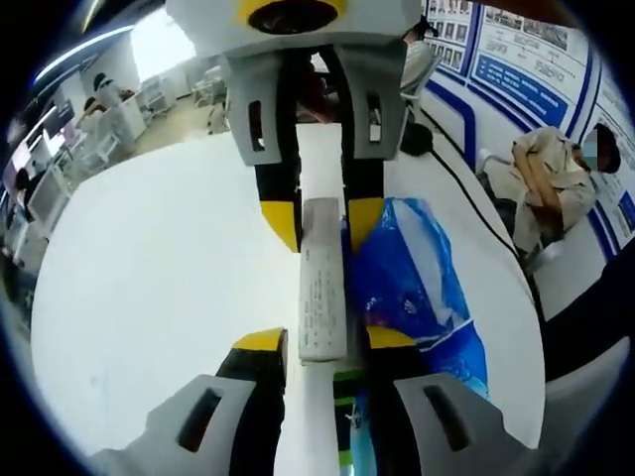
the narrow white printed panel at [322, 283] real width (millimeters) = 26
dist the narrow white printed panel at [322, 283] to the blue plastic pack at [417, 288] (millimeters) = 65
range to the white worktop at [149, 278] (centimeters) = 18
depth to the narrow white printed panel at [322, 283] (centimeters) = 12
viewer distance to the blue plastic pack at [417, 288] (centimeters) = 13
